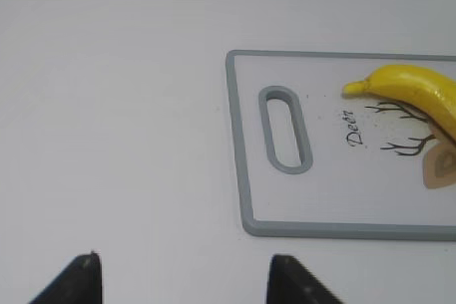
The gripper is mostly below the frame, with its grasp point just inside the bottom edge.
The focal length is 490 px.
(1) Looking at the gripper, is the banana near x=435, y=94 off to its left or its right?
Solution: Going by the photo, right.
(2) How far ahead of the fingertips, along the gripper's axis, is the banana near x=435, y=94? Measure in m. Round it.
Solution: The banana near x=435, y=94: 0.35 meters.
